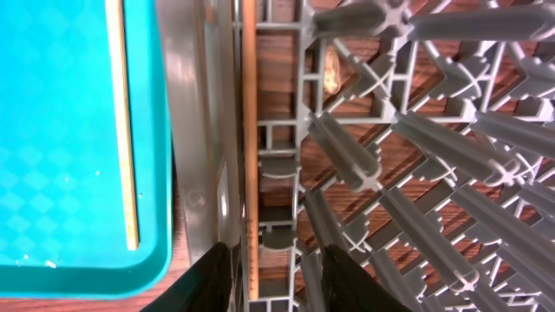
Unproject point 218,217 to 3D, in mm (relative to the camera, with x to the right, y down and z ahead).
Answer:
(-19, 21, 94)

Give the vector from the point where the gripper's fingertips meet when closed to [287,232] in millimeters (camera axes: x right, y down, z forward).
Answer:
(9, 19, 99)

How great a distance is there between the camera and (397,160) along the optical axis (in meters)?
0.199

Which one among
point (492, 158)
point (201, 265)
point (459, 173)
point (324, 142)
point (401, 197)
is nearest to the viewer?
point (201, 265)

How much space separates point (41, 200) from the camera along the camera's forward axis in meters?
0.189

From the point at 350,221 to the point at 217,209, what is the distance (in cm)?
13.4

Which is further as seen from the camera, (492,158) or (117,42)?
(117,42)

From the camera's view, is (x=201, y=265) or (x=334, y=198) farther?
(x=334, y=198)

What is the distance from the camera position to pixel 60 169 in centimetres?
18.1

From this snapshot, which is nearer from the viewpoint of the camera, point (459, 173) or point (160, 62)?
point (160, 62)

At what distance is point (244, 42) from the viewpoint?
144mm

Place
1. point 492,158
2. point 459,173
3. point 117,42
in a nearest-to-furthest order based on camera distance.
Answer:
1. point 492,158
2. point 117,42
3. point 459,173

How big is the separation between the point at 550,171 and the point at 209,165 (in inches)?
9.47

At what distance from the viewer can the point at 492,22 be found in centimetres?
10.2

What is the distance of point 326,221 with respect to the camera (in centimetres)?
15.5

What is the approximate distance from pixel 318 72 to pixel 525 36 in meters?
0.088

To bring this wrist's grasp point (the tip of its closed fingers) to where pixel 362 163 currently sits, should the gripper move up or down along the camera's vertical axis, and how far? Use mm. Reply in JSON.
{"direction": "up", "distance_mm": 32}

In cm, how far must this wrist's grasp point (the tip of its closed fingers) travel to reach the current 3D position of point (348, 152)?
4.7

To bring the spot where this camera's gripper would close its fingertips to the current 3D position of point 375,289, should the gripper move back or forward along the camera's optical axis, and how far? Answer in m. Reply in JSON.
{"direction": "back", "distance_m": 0.032}

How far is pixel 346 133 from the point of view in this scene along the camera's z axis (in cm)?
12.6

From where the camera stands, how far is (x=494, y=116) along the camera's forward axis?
0.538ft

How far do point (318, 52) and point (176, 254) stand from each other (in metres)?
0.179

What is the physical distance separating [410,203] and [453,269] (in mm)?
52

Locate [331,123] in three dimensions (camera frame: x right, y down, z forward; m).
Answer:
(0.029, -0.016, 0.145)

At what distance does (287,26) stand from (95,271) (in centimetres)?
22.1

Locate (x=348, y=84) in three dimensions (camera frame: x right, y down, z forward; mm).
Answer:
(44, -42, 168)

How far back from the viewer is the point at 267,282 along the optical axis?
0.232 meters
